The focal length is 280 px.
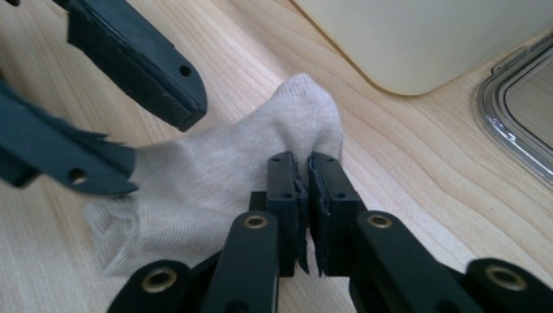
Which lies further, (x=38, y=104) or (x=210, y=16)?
(x=210, y=16)

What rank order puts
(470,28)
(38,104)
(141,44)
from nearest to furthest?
1. (141,44)
2. (470,28)
3. (38,104)

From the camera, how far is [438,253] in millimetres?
119

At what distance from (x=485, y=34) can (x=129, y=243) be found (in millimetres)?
163

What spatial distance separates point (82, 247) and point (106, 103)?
2.75 inches

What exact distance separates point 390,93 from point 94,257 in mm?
159

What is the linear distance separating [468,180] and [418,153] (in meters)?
0.027

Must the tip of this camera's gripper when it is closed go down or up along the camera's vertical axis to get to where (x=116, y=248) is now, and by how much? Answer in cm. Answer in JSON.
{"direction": "down", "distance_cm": 2.5}

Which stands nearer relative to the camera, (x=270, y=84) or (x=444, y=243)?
(x=444, y=243)

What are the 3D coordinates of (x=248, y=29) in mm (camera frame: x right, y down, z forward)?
(-17, -78, 175)

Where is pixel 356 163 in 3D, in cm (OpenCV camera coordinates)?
(3.9, 0.4, 13.6)

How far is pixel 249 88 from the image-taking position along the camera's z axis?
152 mm

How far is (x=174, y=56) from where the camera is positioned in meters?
0.075

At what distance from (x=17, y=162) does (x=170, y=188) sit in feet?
0.122

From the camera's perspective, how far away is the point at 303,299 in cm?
10.6

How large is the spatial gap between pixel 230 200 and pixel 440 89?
14.3cm

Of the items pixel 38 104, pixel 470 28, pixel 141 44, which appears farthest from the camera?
pixel 38 104

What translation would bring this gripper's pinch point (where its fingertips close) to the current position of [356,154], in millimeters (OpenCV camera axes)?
(30, -7, 26)

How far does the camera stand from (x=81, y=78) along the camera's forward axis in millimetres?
146

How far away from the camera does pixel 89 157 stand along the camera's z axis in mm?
61

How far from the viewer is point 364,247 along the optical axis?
0.194 ft

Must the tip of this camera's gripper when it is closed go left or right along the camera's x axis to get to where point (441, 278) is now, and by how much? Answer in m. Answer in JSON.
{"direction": "right", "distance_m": 0.020}

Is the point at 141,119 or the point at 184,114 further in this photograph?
the point at 141,119

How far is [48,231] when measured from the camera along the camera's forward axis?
4.31 inches

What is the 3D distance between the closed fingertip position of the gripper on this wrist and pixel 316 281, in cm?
4.2

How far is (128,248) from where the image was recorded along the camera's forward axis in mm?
92

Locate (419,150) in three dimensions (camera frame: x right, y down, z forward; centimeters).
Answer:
(7.2, -0.3, 14.2)
